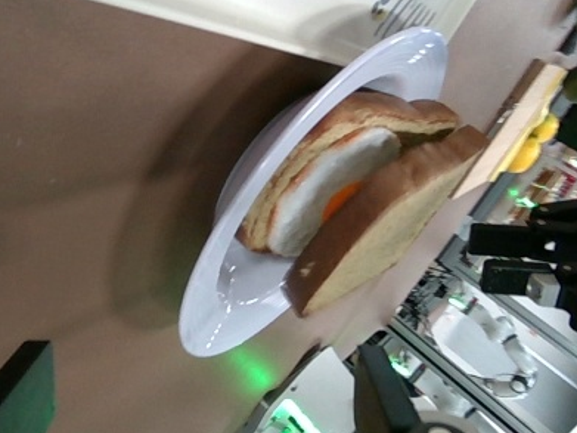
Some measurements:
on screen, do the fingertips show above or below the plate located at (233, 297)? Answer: below
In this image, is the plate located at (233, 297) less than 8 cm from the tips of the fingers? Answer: no
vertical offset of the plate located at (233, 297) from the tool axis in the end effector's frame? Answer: down by 2.8 cm
